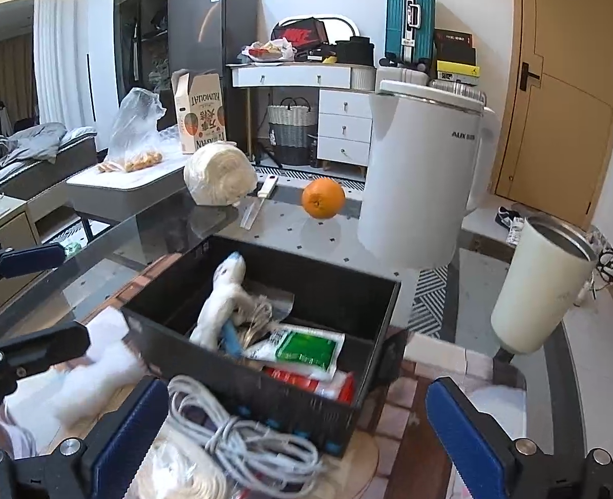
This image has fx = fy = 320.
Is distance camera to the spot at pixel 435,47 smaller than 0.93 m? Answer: No
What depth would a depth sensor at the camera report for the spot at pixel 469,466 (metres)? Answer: ~0.065 m
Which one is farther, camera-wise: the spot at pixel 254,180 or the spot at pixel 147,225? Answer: The spot at pixel 254,180
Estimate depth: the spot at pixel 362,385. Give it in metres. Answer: ~0.154 m
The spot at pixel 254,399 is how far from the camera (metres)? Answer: ~0.175 m
